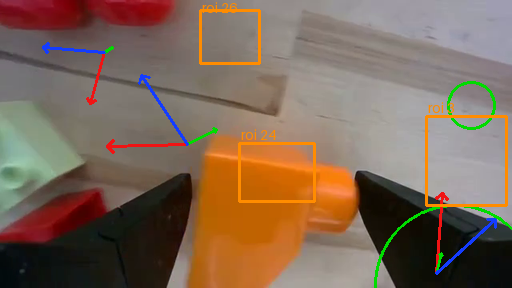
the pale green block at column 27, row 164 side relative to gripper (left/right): Left
